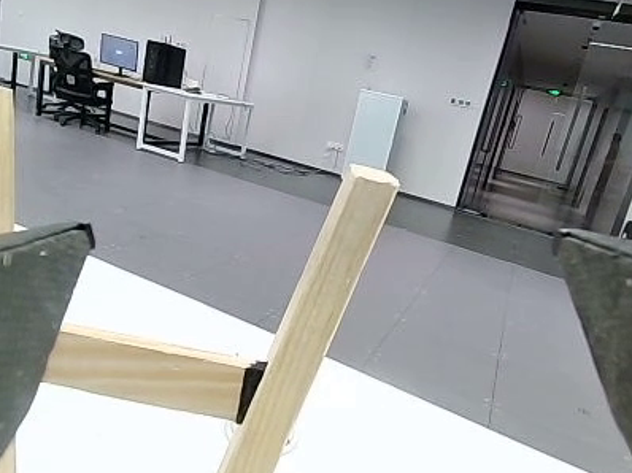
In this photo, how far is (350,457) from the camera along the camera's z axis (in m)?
0.37

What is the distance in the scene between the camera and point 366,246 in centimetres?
17.8

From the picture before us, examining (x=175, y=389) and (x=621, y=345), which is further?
(x=175, y=389)

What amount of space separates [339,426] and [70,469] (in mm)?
192

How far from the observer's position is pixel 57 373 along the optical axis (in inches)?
8.15

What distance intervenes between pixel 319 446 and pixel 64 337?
0.760 ft

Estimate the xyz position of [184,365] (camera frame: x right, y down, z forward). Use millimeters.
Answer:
(-55, 54, 207)

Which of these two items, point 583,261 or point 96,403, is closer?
point 583,261

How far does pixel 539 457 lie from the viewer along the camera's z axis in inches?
16.29

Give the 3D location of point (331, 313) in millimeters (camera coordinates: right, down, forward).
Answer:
(6, 29, 181)

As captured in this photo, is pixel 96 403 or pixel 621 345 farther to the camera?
pixel 96 403

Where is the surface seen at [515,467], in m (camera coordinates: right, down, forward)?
(0.161, 0.186, 0.397)

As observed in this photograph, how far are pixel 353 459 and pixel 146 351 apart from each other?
8.76 inches

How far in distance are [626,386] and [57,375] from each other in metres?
0.21

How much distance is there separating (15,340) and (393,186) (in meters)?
0.13

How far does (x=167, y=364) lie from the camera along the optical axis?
0.21 m

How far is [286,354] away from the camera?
0.18 m

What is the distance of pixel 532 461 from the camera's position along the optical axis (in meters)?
0.41

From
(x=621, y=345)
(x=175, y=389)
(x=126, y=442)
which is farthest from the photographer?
(x=126, y=442)

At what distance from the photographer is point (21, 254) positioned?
0.243ft

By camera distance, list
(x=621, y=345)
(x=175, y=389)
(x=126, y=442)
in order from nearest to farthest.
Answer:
1. (x=621, y=345)
2. (x=175, y=389)
3. (x=126, y=442)

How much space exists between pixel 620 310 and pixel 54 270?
92 mm

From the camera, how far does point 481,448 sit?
0.41 m
